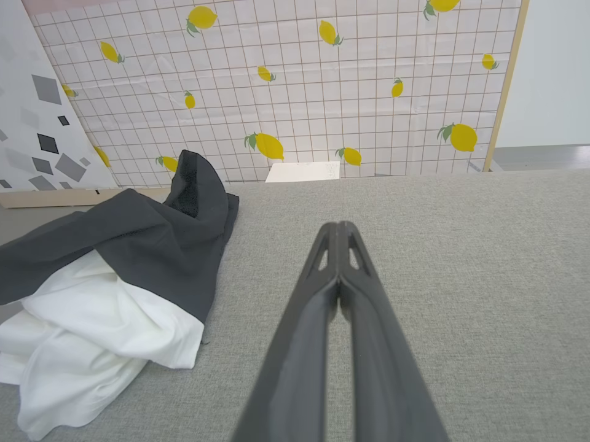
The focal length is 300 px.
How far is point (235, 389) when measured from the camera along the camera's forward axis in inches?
8.70

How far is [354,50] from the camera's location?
2.378ft

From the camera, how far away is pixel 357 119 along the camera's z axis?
32.66 inches

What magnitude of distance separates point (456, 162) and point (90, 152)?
1.148 metres

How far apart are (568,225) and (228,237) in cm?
36.4

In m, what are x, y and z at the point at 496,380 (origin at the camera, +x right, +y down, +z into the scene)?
(0.134, 0.107, 0.189)

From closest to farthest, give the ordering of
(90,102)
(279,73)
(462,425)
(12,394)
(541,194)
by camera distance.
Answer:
1. (462,425)
2. (12,394)
3. (541,194)
4. (279,73)
5. (90,102)

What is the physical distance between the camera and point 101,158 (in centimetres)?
102.4

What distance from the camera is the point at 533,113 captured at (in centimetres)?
88.9

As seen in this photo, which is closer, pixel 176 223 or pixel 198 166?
pixel 176 223

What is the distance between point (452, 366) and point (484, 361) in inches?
0.91

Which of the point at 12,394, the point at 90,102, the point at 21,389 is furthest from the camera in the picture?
the point at 90,102

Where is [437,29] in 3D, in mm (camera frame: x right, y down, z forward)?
(337, -456, 665)

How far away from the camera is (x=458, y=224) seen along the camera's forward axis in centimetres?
31.1

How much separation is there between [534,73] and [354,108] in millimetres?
579

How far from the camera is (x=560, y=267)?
0.245 m

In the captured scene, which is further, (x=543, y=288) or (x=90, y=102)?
(x=90, y=102)

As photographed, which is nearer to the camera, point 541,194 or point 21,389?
point 21,389

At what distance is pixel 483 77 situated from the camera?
709 millimetres

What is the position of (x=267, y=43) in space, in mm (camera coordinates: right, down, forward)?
(-69, -443, 745)

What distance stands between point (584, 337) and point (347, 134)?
2.453 feet

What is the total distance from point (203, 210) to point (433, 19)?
2.309ft

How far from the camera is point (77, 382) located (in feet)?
0.678
